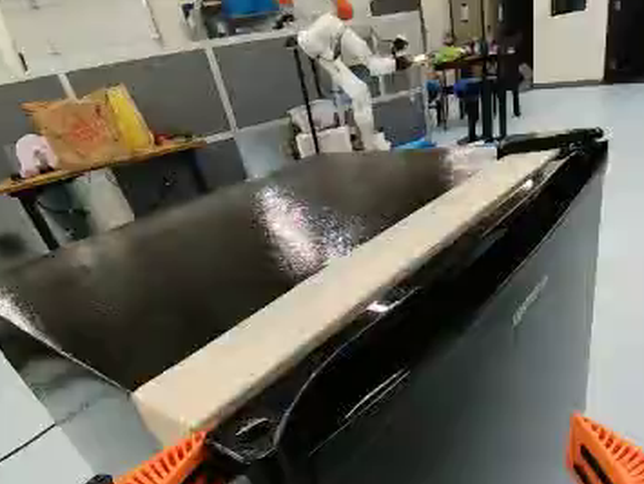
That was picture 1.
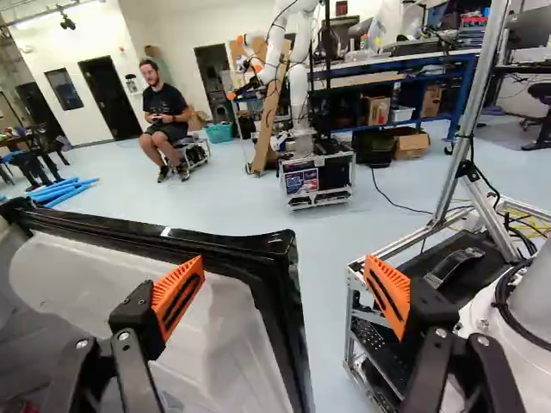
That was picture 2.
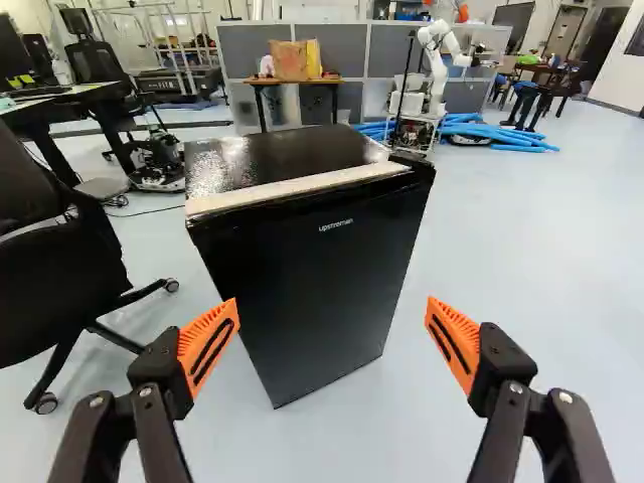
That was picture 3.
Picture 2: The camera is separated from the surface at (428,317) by 0.11 m.
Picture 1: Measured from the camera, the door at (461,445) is 0.23 m away.
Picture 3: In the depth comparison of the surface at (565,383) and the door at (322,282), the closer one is the door at (322,282).
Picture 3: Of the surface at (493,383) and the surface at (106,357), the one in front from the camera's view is the surface at (493,383).
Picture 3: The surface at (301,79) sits 2.24 m from the camera.
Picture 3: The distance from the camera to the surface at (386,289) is 0.66 m.
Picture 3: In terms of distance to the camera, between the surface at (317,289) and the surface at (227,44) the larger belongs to the surface at (227,44).
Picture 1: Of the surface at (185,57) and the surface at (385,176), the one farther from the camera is the surface at (185,57).
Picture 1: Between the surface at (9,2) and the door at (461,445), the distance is 7.74 m.
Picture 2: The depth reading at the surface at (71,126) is 5.96 m.
